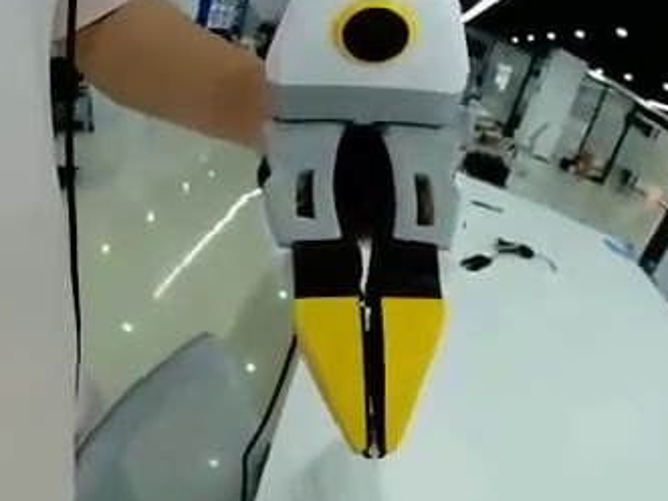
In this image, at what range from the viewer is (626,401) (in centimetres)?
66.2

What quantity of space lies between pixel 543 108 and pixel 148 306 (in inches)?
232.78

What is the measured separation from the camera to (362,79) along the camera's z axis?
152mm

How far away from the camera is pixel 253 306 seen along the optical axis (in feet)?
7.232

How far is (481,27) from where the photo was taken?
562.1cm

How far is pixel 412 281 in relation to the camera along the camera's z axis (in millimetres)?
138

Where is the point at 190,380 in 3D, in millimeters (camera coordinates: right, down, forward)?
(-135, 116, 368)

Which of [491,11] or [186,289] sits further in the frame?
[491,11]

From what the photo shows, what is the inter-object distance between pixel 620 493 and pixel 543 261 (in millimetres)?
773

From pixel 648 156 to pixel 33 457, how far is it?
22.439ft

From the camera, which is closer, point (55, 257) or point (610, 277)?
point (55, 257)

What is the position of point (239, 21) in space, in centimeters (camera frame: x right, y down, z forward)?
(-136.4, -328.1, 530.9)

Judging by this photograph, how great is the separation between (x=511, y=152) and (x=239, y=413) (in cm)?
600.3

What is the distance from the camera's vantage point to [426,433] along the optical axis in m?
0.517

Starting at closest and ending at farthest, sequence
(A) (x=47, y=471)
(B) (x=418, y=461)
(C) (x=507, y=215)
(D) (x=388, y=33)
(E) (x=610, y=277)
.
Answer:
1. (D) (x=388, y=33)
2. (A) (x=47, y=471)
3. (B) (x=418, y=461)
4. (E) (x=610, y=277)
5. (C) (x=507, y=215)

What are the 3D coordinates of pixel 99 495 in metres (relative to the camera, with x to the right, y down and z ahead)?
(-0.176, 0.166, 0.238)

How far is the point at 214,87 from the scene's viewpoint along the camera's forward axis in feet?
0.984

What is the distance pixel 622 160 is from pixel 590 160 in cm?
51.7

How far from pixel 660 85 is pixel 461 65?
6580mm

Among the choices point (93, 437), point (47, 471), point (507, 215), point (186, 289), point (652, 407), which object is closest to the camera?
point (47, 471)

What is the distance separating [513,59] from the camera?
5603 mm

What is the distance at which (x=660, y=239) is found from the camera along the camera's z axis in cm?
281.2
